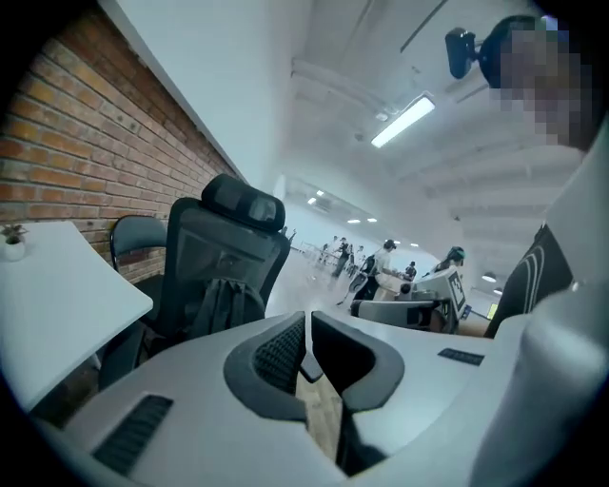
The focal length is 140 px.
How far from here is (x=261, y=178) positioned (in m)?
2.15

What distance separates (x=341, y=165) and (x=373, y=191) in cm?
93.4

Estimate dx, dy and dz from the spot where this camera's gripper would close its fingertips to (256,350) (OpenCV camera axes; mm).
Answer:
(-31, -2, -53)

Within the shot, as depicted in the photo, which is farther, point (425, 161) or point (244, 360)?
point (425, 161)

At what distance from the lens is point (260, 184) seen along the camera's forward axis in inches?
88.24

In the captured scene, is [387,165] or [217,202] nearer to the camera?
[217,202]

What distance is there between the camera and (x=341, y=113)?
1682mm

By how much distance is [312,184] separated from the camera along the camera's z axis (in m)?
2.81

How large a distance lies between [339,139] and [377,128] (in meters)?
0.80

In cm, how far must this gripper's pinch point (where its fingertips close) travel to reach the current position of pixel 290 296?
234.7

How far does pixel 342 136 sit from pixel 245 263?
109.61 inches

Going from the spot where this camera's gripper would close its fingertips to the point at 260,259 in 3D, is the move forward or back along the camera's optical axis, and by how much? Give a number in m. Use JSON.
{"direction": "forward", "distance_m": 0.506}

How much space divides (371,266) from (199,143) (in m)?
2.93

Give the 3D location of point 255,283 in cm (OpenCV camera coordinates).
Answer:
(-21.9, 18.2, 60.6)

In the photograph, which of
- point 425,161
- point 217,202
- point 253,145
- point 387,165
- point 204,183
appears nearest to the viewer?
point 217,202

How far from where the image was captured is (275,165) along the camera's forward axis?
2.57 metres

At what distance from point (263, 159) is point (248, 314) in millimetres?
2049

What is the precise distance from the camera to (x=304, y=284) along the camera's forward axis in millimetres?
2961

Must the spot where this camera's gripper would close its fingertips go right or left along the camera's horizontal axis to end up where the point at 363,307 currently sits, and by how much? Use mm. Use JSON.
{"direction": "right", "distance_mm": 62}

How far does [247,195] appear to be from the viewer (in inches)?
22.32

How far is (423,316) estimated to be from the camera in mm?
136

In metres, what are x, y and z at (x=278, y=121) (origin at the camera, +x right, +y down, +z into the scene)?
(-0.356, -1.633, 1.568)

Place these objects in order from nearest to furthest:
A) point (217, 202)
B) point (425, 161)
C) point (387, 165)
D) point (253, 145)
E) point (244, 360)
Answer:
point (244, 360), point (217, 202), point (253, 145), point (425, 161), point (387, 165)

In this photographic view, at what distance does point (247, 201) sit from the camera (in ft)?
1.85

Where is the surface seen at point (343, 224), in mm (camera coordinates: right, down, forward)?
(1272, -619, 4565)

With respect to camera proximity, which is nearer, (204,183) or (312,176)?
(204,183)

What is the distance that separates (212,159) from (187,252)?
1.01 meters
